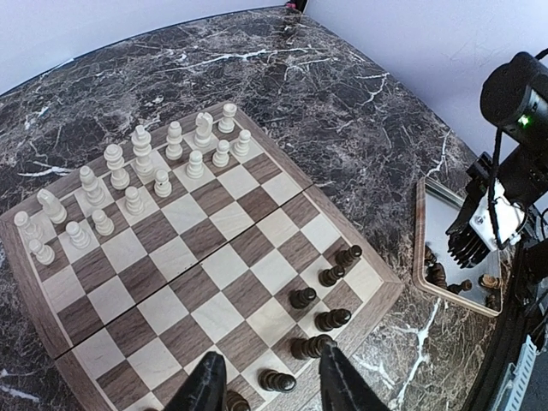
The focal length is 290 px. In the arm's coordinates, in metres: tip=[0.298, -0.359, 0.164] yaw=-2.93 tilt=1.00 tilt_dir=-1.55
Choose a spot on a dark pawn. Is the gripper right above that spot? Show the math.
Dark pawn: at (336, 318)
Where the gripper would land: (222, 366)
Offset right in the picture ~ 0.073 m
Offset up in the picture ~ 0.032 m
Picture right, in the arm's axes = (cos(yaw), sin(yaw)) = (cos(-2.93), sin(-2.93)) = (-0.978, -0.210)
Picture up, in the arm's axes = (-sin(yaw), cos(yaw)) = (0.210, -0.978)
Move = offset right * picture right + offset up * picture up = 0.073 * (-0.978, -0.210) + 0.032 * (0.210, -0.978) = (-0.065, -0.047) m
Goal = tip + move = (0.298, -0.359) + (-0.065, -0.047) = (0.233, -0.406) m
Distance to move = sqrt((-0.065)**2 + (-0.047)**2) = 0.080 m
Lined up (within 0.02 m)? 0.080 >= 0.02, so no
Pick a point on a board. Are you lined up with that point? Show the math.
Board: at (193, 277)
Where the gripper would land: (222, 366)
Offset right in the picture ~ -0.030 m
Offset up in the picture ~ 0.067 m
Picture right, in the arm's axes = (cos(yaw), sin(yaw)) = (cos(-2.93), sin(-2.93)) = (-0.978, -0.210)
Picture up, in the arm's axes = (-sin(yaw), cos(yaw)) = (0.210, -0.978)
Move = offset right * picture right + offset up * picture up = -0.030 * (-0.978, -0.210) + 0.067 * (0.210, -0.978) = (0.043, -0.059) m
Goal = tip + move = (0.298, -0.359) + (0.043, -0.059) = (0.341, -0.418) m
Distance to move = sqrt(0.043**2 + (-0.059)**2) = 0.073 m
Lined up (within 0.02 m)? 0.073 >= 0.02, so no
